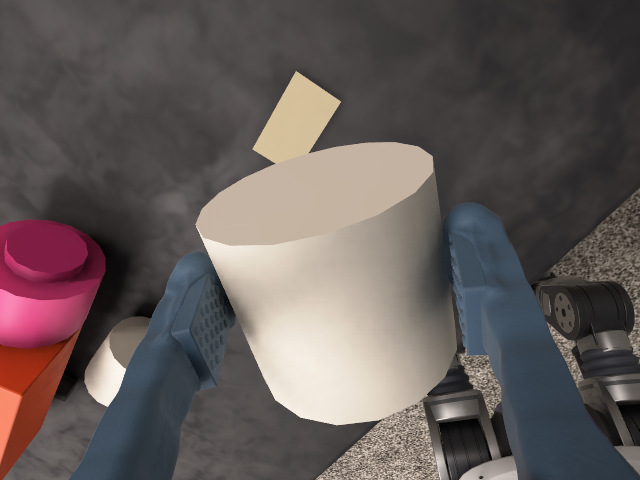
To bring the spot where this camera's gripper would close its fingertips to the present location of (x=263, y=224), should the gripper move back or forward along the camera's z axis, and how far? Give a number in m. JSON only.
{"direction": "back", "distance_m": 0.027}

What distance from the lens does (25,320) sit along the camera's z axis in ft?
1.029

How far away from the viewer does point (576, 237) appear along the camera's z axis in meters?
0.350

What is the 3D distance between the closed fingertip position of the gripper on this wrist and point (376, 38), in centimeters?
21.8

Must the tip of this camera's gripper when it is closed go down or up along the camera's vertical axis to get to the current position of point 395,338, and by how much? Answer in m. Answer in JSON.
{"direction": "down", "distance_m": 0.018}

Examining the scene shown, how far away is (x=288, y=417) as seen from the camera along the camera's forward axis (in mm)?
483

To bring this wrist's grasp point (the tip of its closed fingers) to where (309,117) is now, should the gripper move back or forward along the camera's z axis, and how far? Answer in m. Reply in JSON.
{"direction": "forward", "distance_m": 0.176}

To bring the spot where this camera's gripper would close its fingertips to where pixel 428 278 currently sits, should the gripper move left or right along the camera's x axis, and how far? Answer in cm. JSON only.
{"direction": "right", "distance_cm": 2.6}

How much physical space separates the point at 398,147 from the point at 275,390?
0.092 m

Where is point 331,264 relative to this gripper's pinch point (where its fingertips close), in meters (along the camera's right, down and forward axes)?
(-0.001, -0.003, -0.038)

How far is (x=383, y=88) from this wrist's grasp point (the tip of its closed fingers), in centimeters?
21.1

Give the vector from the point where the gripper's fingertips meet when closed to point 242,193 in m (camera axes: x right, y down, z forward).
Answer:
(-0.031, -0.025, 0.002)

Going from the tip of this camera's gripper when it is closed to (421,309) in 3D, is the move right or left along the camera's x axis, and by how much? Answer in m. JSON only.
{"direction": "right", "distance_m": 0.025}

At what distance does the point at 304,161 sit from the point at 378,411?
0.090 meters

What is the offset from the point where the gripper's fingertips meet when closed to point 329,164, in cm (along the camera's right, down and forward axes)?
(-0.1, -3.6, 0.5)

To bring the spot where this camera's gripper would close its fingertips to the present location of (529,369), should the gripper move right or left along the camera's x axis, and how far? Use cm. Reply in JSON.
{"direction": "right", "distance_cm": 3.3}

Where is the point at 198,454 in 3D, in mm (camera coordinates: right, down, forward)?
(-160, 283, 528)

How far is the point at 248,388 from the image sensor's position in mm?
463

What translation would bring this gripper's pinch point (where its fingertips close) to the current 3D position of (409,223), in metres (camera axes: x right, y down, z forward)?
(0.019, -0.013, -0.033)

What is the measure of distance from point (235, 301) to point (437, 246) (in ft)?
0.202
